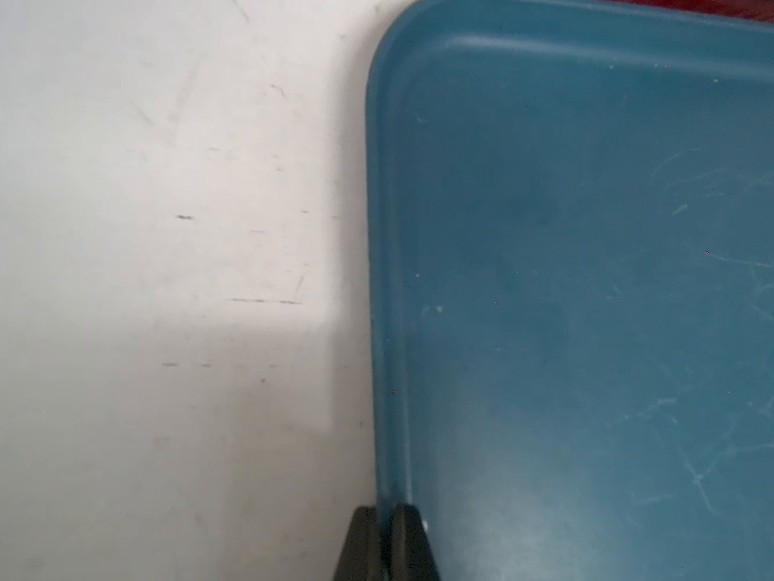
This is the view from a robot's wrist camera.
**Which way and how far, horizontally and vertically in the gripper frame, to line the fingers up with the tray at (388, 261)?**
0.1cm to the left, 5.1cm up

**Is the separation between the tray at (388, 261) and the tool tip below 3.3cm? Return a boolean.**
false

